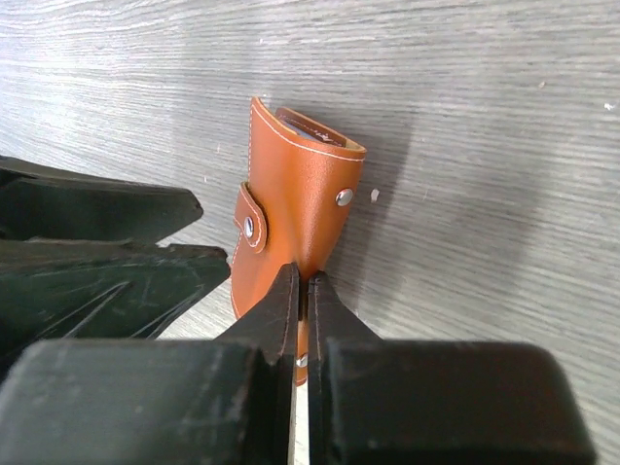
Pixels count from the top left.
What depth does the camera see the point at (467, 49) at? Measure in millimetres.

About 129 mm.

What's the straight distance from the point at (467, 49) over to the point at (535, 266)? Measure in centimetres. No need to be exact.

About 8 cm.

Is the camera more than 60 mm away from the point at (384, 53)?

Yes.

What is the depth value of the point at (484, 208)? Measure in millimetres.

About 135 mm.

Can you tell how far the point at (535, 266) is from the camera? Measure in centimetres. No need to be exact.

About 13 cm.

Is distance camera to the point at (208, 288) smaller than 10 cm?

No.

